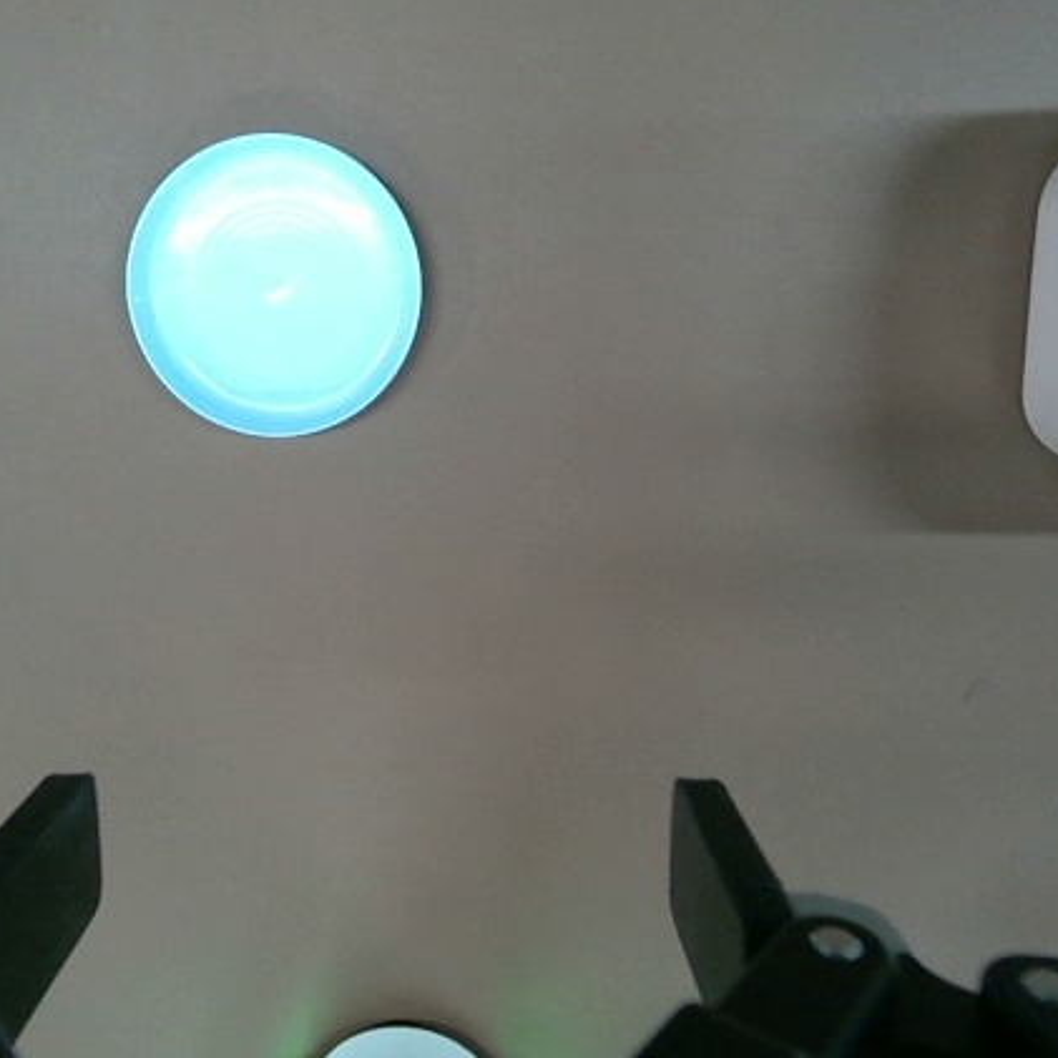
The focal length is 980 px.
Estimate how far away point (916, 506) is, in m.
0.622
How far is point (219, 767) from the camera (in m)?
0.682
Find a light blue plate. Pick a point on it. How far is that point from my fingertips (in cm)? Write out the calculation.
Where the fingertips would meet: pixel (384, 834), depth ≈ 16.4 cm
Light blue plate: pixel (272, 272), depth ≈ 61.6 cm
Ahead = object depth - fingertip depth = 61.6 - 16.4 = 45.2 cm
Right of the fingertips ≈ -9.9 cm
Down from the fingertips ≈ -18.4 cm
Total distance = sqrt(ahead^2 + right^2 + down^2) = sqrt(45.2^2 + (-9.9)^2 + (-18.4)^2) = 49.8 cm
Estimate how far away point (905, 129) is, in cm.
58.2
